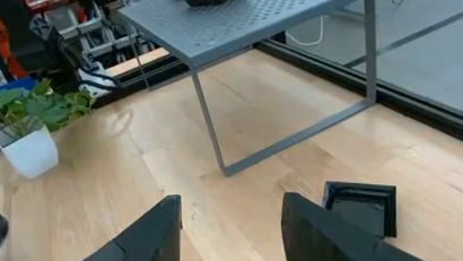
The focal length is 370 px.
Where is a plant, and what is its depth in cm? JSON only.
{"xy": [8, 110], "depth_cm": 48.4}
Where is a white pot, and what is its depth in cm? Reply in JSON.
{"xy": [31, 153], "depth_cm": 51.4}
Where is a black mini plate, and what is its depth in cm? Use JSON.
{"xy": [365, 201], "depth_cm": 34.4}
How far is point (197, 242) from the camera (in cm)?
36.6
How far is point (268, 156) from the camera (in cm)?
44.6
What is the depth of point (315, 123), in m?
0.475
